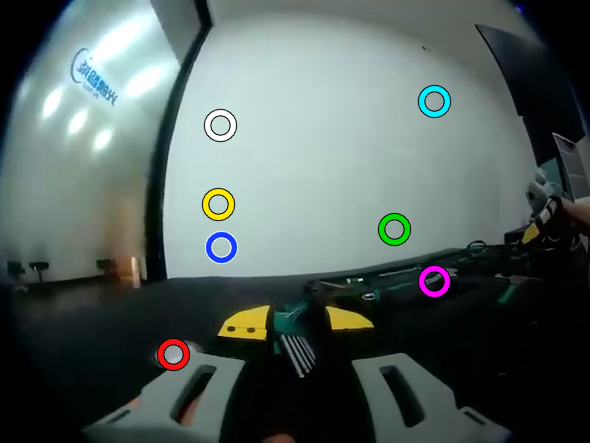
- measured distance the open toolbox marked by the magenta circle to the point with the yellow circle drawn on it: 63.6 cm
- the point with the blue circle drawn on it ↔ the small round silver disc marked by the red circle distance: 51.7 cm
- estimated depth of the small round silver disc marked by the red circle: 11.8 cm
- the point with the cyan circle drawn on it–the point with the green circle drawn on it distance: 85.4 cm
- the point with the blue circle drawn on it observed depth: 61.3 cm
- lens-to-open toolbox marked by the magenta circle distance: 23.1 cm
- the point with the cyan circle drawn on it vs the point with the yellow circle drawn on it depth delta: 15.4 cm
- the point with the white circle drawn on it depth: 64.9 cm
